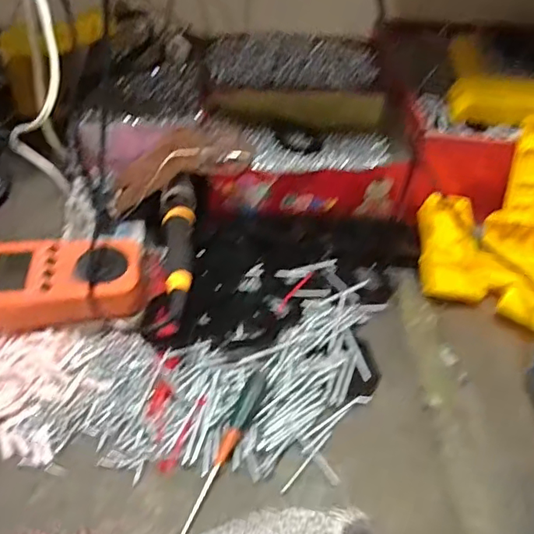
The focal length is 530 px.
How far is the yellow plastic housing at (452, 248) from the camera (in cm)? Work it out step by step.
Edge pixels: (456, 195), (456, 301)
Real size ≈ 10.5 cm
Size in pixels = 301 − 195 = 106 px
Depth = focal length × real size / size in pixels = 530 × 10.5 / 106 = 52.5 cm
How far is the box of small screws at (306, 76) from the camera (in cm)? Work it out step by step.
Edge pixels: (210, 79), (383, 93)
Real size ≈ 21.2 cm
Size in pixels = √((383 − 210)² + (93 − 79)²) = 174 px
Depth = focal length × real size / size in pixels = 530 × 21.2 / 174 = 64.6 cm
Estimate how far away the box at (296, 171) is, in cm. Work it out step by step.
Edge pixels: (210, 180), (398, 192)
Real size ≈ 20.2 cm
Size in pixels = √((398 − 210)² + (192 − 180)²) = 188 px
Depth = focal length × real size / size in pixels = 530 × 20.2 / 188 = 56.9 cm
